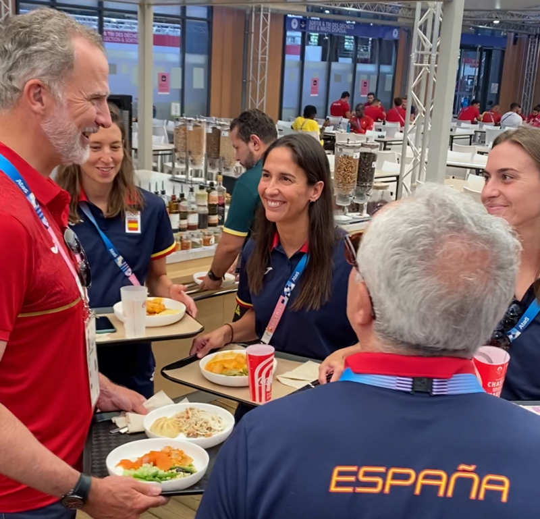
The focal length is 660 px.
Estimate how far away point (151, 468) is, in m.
1.557
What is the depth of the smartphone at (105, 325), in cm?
224.0
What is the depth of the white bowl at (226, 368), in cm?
188.0
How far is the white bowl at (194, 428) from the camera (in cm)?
172.4
